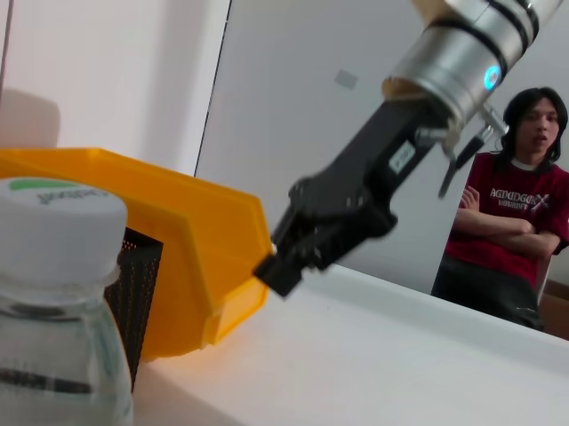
* **nearer item, the spot at <509, 408> vs the red shirt @ <503, 249>:** The spot at <509, 408>.
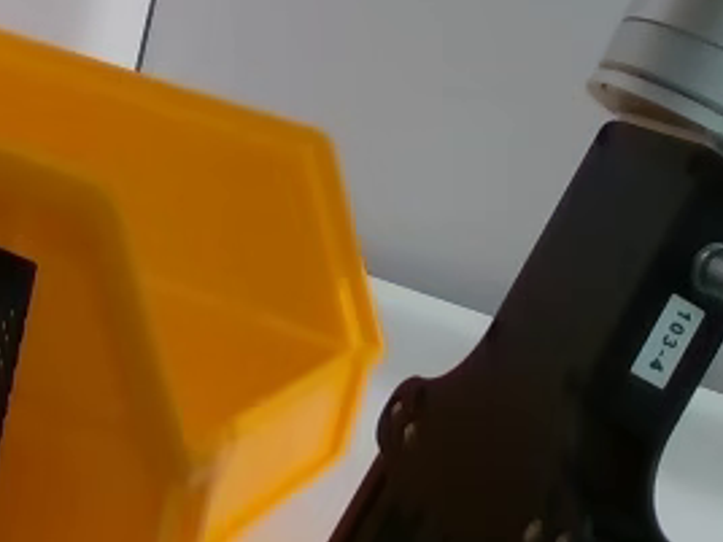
* **nearer item, the spot at <451, 47> vs the spot at <41, 448>:** The spot at <41, 448>.
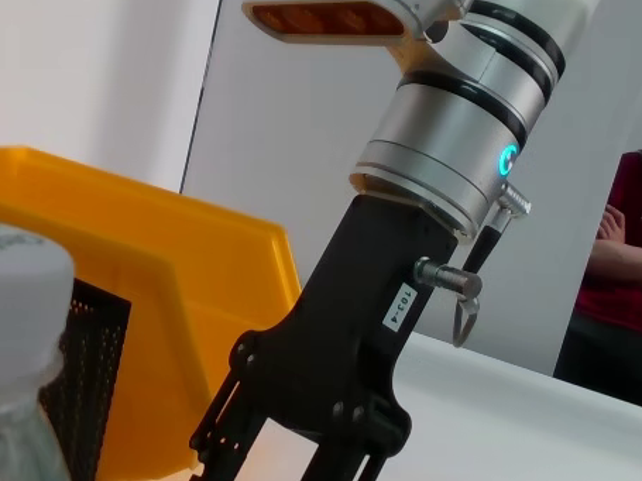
* **nearer item, the spot at <150, 145> vs the spot at <7, 480>:** The spot at <7, 480>.
